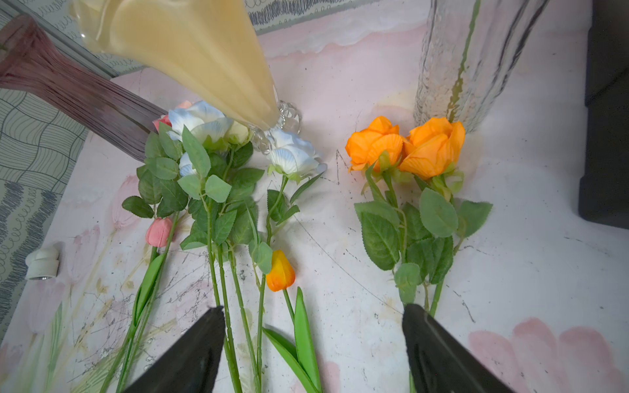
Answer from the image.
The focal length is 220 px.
Input: What's the camera depth reading for the pink bud at (x=158, y=231), in centimeters?
Output: ~34.0 centimeters.
Input: Can you see whether the spot at (x=262, y=75) or the spot at (x=153, y=184) is farther from the camera?
Output: The spot at (x=153, y=184).
Input: What's the 3D distance the pink bud at (x=158, y=231) to the spot at (x=333, y=191), in centimeters?
Output: ~27.6 centimeters.
Input: If you stretched a string from the spot at (x=262, y=75) straight to the orange tulip at (x=279, y=270), how long would it be, in centimeters?
Output: ~21.4 centimeters.
Input: Of the orange tulip at (x=279, y=270) and the spot at (x=425, y=377), which sits deeper in the scene?
Output: The orange tulip at (x=279, y=270).
Input: Seen from the camera, which is farther off, the spot at (x=447, y=144) or the spot at (x=272, y=166)?
Output: The spot at (x=272, y=166).
Input: Depth check: which is nearer the camera, the spot at (x=410, y=219) or the spot at (x=333, y=191)?
Output: The spot at (x=410, y=219).
